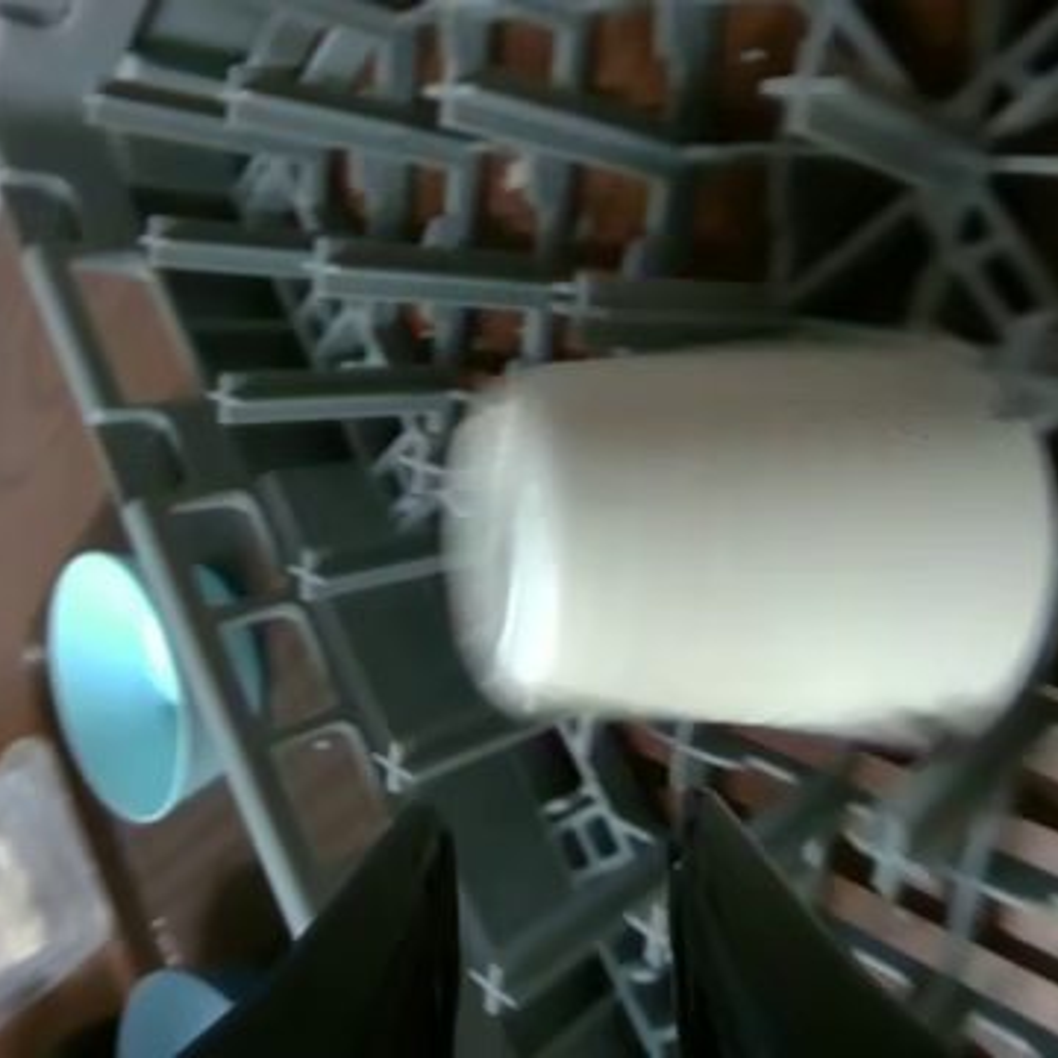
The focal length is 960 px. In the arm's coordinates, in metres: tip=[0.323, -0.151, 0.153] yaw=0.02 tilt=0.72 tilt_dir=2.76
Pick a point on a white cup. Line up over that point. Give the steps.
White cup: at (759, 530)
Going straight down, the gripper lands at: (854, 677)
Gap right in the image ~ -0.011 m
Gap up in the image ~ 0.025 m
Image right, in the arm's axes = (cos(yaw), sin(yaw)) = (cos(0.02), sin(0.02)) = (1.000, 0.020)
Image up, in the arm's axes = (-sin(yaw), cos(yaw)) = (-0.020, 1.000)
Move = gap right * image right + gap up * image up = -0.011 * (1.000, 0.020) + 0.025 * (-0.020, 1.000) = (-0.011, 0.025) m
Goal = tip + move = (0.323, -0.151) + (-0.011, 0.025) = (0.312, -0.126) m
Distance to move = sqrt((-0.011)**2 + 0.025**2) = 0.027 m
Already lined up (within 0.02 m)? 0.027 >= 0.02, so no
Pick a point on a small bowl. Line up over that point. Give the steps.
Small bowl: at (116, 692)
Going straight down, the gripper lands at: (854, 677)
Gap right in the image ~ -0.387 m
Gap up in the image ~ -0.108 m
Image right, in the arm's axes = (cos(yaw), sin(yaw)) = (cos(0.02), sin(0.02)) = (1.000, 0.020)
Image up, in the arm's axes = (-sin(yaw), cos(yaw)) = (-0.020, 1.000)
Move = gap right * image right + gap up * image up = -0.387 * (1.000, 0.020) + (-0.108) * (-0.020, 1.000) = (-0.385, -0.116) m
Goal = tip + move = (0.323, -0.151) + (-0.385, -0.116) = (-0.062, -0.267) m
Distance to move = sqrt((-0.385)**2 + (-0.116)**2) = 0.402 m
Already lined up (within 0.02 m)? 0.402 >= 0.02, so no
